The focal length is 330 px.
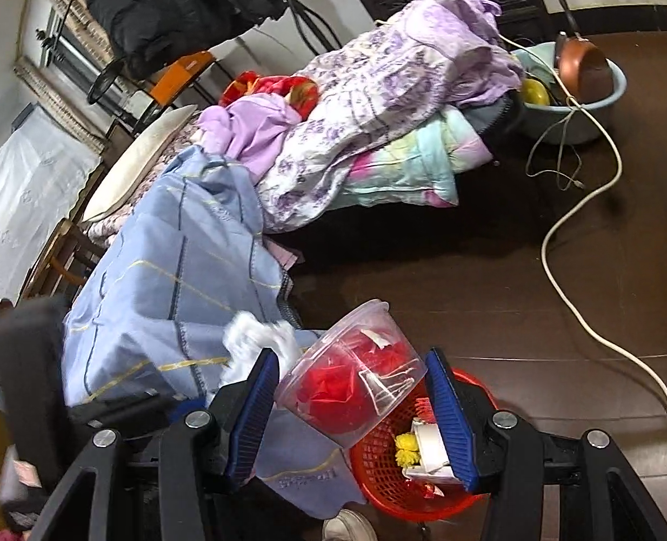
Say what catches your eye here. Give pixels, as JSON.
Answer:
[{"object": "red mesh basket", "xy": [389, 471]}, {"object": "clear plastic cup", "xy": [352, 385]}]

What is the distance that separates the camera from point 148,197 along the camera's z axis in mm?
569

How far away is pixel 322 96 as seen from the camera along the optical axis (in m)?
0.87

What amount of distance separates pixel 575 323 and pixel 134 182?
59.58 inches

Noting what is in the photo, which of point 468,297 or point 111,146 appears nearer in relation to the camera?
point 468,297

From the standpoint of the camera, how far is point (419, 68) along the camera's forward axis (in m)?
0.40

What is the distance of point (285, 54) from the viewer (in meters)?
1.33

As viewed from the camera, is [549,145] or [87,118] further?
[87,118]

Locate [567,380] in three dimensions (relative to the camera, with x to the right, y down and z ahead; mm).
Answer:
(380, 183, 425)

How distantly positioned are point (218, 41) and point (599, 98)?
3.841ft

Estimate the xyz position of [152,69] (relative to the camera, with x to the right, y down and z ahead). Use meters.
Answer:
(-0.600, -0.647, 0.819)

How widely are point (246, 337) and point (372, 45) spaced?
0.91m

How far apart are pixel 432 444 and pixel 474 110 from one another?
0.48 meters

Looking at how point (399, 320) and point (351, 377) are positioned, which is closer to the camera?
point (351, 377)

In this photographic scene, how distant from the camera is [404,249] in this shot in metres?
0.79

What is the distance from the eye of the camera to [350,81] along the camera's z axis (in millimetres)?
536

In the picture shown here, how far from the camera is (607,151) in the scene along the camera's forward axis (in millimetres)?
554

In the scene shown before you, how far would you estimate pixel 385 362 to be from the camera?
12.6cm
